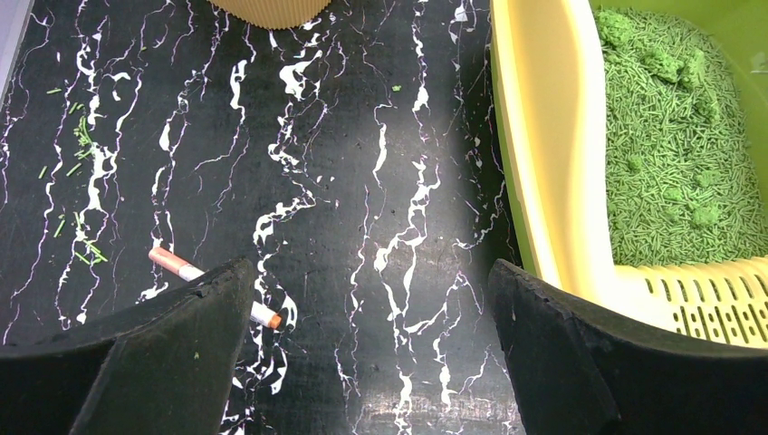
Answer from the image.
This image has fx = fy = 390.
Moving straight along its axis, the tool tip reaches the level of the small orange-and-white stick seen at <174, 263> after 99 mm.
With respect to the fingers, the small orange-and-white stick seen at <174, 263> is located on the left.
